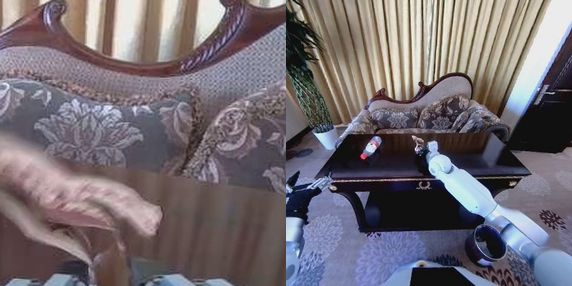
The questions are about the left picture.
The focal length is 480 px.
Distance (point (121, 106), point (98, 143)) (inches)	5
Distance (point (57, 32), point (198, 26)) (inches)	28
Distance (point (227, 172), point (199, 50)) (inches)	18
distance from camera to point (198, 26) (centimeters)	207
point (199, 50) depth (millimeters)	1575
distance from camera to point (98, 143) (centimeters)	138
